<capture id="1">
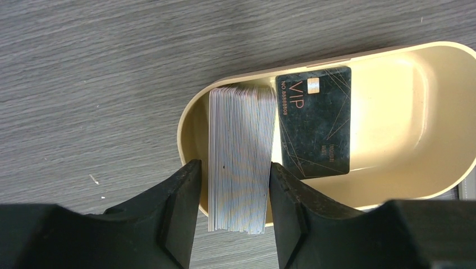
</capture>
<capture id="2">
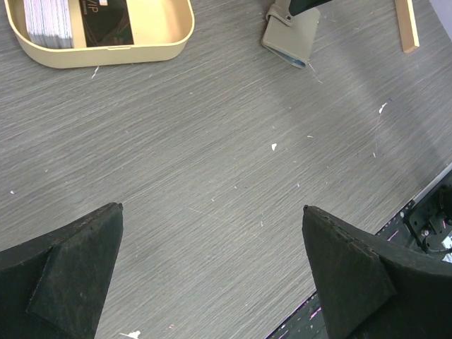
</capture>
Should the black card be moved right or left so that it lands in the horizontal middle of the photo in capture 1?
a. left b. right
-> a
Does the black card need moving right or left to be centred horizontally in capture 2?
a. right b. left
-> a
